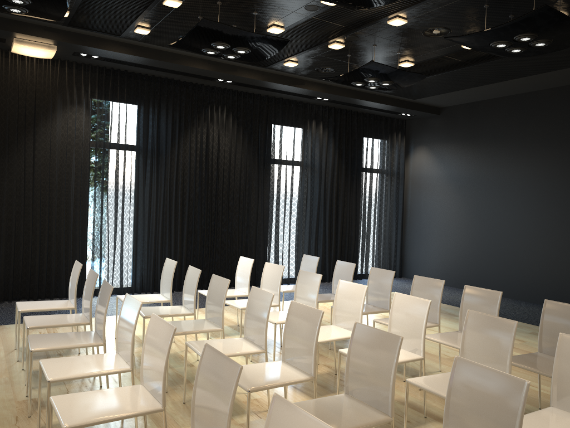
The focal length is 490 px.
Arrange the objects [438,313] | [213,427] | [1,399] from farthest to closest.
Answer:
[438,313], [1,399], [213,427]

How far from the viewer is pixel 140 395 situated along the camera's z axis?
268 centimetres

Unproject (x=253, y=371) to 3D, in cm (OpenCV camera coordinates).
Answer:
(-20, 99, 312)

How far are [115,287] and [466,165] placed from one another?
22.5 ft

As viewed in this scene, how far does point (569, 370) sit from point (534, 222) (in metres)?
6.48

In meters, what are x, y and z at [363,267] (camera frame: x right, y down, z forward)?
(1.63, 1.12, 10.27)

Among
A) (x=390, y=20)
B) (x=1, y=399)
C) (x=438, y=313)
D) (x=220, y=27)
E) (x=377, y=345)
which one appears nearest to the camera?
(x=377, y=345)

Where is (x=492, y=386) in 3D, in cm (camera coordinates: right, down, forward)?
(87, 73, 208)

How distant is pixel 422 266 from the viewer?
34.8 ft

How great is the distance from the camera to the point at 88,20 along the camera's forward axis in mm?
6085

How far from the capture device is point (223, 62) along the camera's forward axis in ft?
25.0

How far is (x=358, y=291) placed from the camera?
4.25m

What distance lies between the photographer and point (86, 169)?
23.9 feet

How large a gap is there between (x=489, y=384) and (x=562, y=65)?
650cm

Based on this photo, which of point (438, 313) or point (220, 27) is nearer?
point (438, 313)

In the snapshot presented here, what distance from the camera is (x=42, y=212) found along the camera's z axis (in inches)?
280

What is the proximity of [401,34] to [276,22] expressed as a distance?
154cm

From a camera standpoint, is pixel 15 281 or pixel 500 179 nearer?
pixel 15 281

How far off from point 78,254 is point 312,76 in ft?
15.2

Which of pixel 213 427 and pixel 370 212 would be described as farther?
pixel 370 212

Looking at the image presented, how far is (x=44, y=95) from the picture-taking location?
7.02m

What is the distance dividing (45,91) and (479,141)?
7569 mm

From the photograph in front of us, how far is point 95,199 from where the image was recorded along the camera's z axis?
7.33 meters
